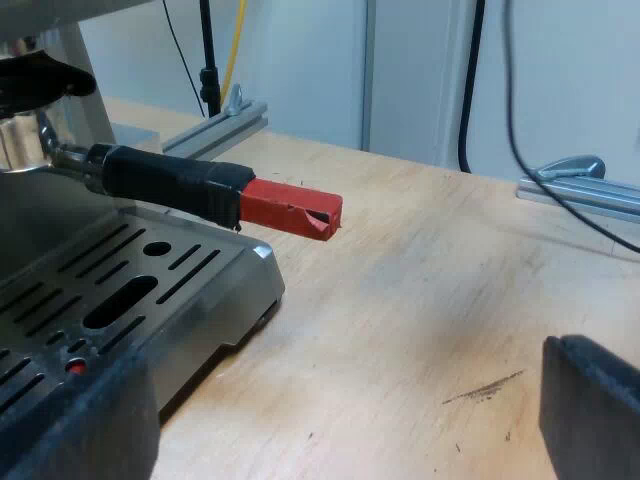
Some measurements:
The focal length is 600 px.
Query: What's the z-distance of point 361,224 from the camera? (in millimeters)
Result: 563
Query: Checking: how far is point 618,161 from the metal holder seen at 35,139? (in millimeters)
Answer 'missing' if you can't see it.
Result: 1166
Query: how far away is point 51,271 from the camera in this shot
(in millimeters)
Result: 395
